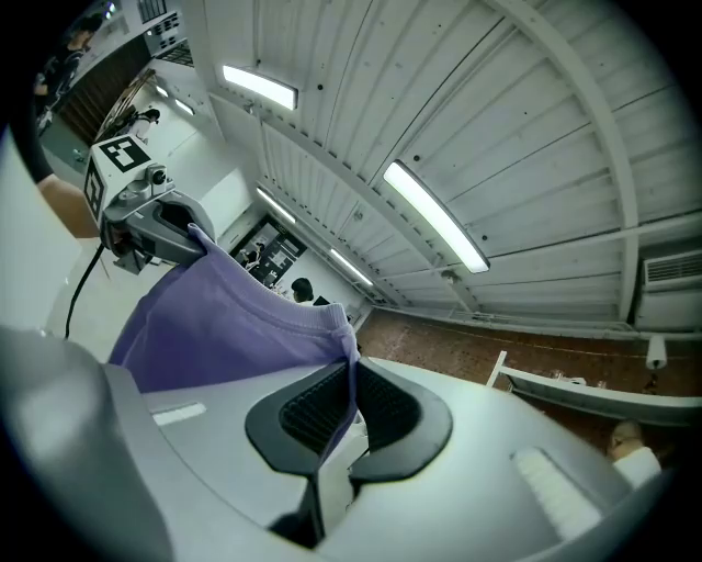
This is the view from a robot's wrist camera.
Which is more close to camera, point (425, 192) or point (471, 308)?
Point (425, 192)
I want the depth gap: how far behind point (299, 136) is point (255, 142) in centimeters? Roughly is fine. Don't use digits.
Sixty-four centimetres
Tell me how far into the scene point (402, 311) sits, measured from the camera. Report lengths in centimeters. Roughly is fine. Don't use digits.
Three hundred eighty-seven centimetres
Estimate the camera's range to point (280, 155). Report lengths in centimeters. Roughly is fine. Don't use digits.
Two hundred thirty-four centimetres
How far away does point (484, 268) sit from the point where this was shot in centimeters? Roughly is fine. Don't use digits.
One hundred twenty-one centimetres
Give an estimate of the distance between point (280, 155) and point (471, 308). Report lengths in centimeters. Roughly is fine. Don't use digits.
Four hundred centimetres
